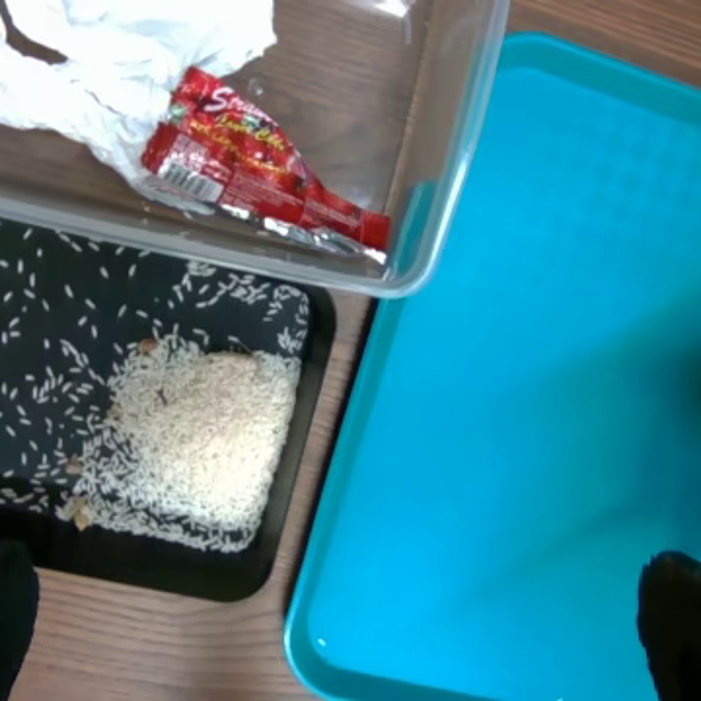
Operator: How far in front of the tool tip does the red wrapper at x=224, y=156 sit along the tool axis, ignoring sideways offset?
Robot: around 10.4 in
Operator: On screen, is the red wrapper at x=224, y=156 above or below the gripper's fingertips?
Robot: above
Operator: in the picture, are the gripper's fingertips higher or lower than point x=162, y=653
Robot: higher
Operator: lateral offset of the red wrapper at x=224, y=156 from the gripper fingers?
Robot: 2.3 in to the left
